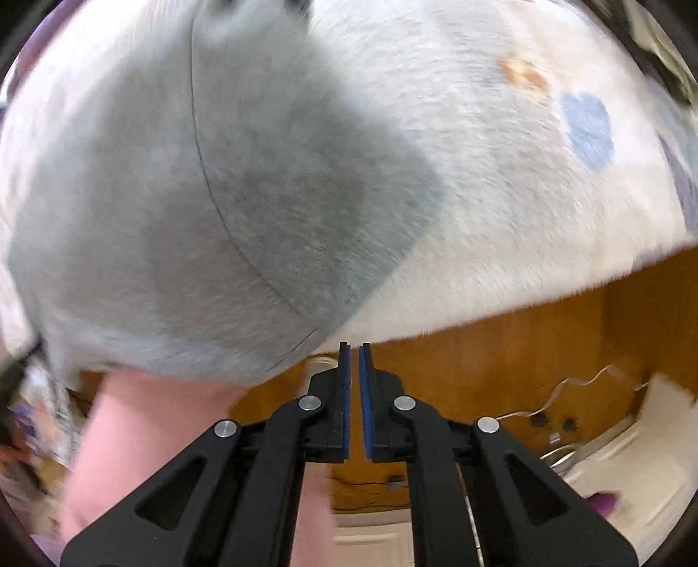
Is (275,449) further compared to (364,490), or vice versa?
(364,490)

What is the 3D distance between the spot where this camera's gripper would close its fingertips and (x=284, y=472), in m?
0.076

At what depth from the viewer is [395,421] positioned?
8.0cm

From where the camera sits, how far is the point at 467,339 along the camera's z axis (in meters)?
0.735

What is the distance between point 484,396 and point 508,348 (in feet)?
0.585

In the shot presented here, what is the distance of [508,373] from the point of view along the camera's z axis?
73.3 cm

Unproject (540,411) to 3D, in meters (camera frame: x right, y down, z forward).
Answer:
(0.717, 0.474, 0.739)

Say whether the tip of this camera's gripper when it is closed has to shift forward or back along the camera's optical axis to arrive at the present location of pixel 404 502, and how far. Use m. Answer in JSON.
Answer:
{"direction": "forward", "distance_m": 0.740}

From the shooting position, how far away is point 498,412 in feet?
2.482

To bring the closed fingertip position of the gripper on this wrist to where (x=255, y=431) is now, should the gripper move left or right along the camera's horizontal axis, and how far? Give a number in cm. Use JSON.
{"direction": "left", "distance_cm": 3.3}

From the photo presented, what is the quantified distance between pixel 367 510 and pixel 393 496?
0.539 feet

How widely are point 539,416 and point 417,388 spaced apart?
541 mm

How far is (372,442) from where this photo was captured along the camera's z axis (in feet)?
0.237

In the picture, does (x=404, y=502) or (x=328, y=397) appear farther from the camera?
(x=404, y=502)

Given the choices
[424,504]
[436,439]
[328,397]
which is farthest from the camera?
[328,397]

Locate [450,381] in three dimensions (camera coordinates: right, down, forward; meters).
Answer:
(0.314, 0.300, 0.759)

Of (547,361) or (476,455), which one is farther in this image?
(547,361)

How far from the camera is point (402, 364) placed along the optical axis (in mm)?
771

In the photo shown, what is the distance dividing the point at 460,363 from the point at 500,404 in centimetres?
24.6

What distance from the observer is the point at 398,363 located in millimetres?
772

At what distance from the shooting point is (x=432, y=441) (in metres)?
0.067

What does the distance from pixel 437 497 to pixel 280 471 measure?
40mm

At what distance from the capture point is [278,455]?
0.062m

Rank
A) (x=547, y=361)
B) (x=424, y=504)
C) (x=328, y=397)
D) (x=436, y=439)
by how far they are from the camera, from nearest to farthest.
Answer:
(x=424, y=504) → (x=436, y=439) → (x=328, y=397) → (x=547, y=361)

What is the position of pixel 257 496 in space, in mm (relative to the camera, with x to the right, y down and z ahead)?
(-22, 51, 47)

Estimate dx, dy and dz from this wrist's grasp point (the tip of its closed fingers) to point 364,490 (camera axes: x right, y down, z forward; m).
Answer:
(0.059, 0.811, 0.746)
